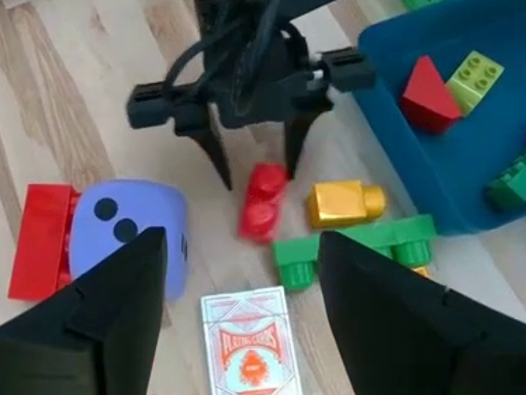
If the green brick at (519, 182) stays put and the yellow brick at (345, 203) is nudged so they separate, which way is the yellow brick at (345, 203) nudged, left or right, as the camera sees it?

left

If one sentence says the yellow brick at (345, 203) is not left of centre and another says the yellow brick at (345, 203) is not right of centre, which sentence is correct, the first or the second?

the first

